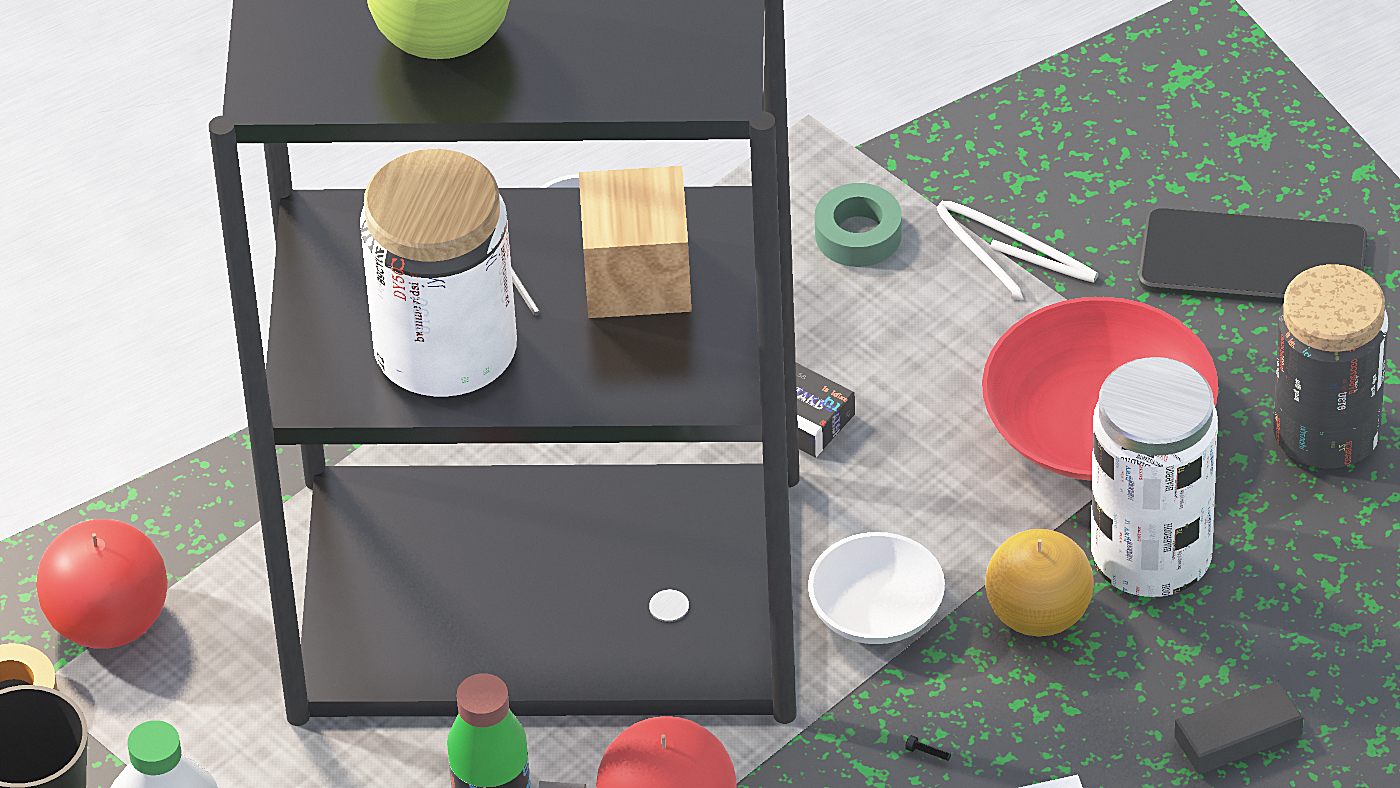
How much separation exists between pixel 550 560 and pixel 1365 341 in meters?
0.521

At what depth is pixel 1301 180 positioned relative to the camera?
4267 mm

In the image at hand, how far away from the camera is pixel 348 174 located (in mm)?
5437

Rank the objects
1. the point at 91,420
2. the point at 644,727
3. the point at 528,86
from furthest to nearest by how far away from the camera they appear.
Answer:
the point at 91,420 → the point at 644,727 → the point at 528,86

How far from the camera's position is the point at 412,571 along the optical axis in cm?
405.6

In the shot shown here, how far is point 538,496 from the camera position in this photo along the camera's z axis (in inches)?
161.11

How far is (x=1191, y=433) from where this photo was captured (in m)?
3.933

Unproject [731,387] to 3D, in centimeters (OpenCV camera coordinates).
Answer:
(1.8, -0.4, 380.5)

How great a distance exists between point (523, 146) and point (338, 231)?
1560mm

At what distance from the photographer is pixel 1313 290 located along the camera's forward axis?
4.034 metres

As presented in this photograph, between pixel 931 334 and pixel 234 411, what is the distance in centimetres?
120.3

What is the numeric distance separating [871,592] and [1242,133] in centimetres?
45.9

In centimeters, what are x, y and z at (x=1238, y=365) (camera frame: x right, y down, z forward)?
(34.3, -1.8, 416.4)

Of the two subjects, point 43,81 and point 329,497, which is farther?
point 43,81

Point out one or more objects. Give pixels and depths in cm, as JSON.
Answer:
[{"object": "bottle", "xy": [487, 738], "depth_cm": 383.0}]

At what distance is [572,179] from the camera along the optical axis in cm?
417.6

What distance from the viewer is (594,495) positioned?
4091 millimetres

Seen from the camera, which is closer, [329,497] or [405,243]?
[405,243]
